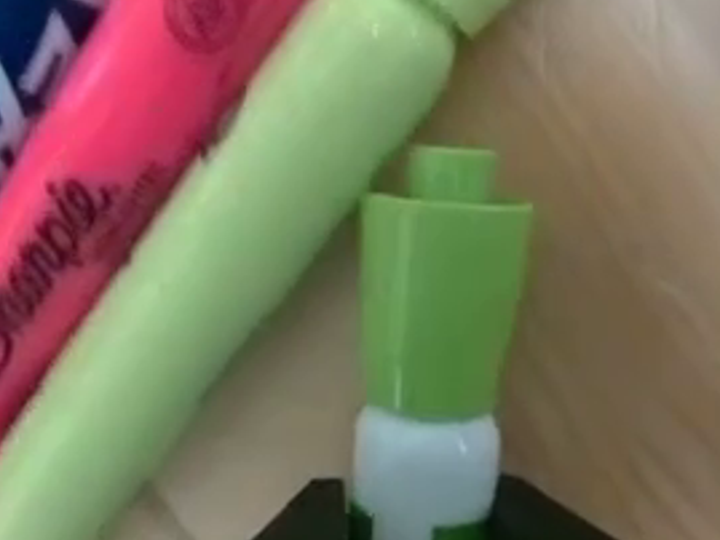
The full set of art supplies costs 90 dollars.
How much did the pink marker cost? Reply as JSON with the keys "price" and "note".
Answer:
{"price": null, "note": "The photo doesn't show what it cost."}
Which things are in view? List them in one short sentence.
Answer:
In view are a pink marker, a pale green marker, a white item with a green cap, part of a dark blue and white item, and black gripper tips, with a tan surface behind them.
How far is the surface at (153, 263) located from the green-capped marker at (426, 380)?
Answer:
3.2 cm
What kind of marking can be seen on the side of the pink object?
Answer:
It has dark, script-style lettering printed along its side.
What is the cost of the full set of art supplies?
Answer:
The full set costs 90 dollars.
